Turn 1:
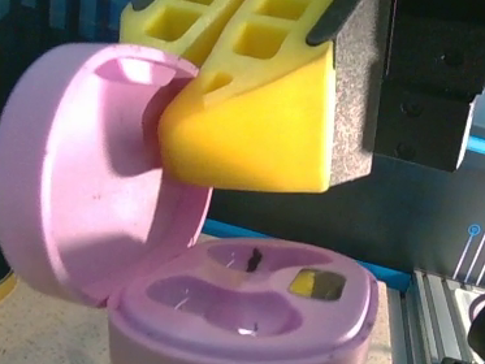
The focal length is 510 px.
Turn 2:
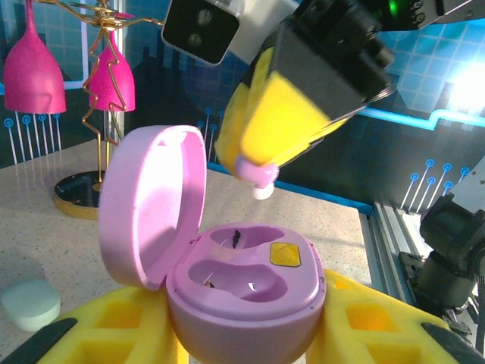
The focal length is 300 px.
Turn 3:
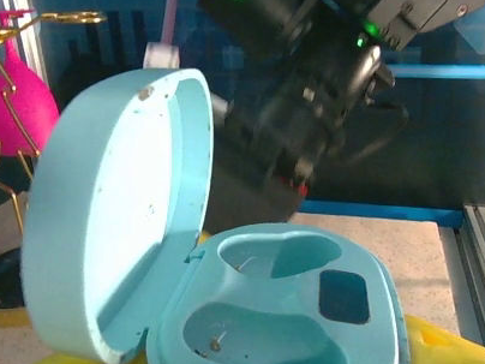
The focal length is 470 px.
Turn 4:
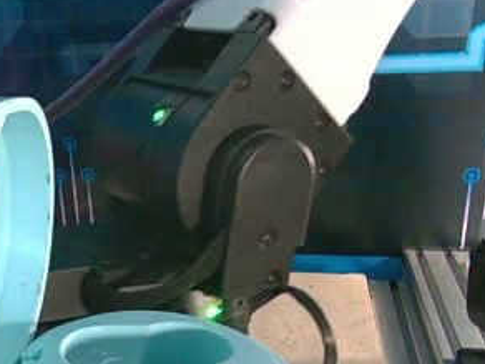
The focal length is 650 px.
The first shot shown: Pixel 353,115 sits 11.9 cm from the camera.
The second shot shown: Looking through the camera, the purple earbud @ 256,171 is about 13.9 cm away.
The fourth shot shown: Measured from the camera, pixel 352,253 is 76.6 cm away.
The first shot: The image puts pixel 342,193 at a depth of 72.7 cm.
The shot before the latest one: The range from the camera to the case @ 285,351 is 7.0 cm.
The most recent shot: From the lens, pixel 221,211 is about 20.7 cm away.
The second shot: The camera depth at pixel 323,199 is 72.2 cm.
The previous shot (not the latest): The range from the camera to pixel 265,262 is 9.7 cm.
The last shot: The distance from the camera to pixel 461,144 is 71.9 cm.
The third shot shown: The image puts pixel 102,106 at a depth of 6.2 cm.
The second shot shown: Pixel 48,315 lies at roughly 28.2 cm from the camera.
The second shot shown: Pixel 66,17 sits 62.5 cm from the camera.
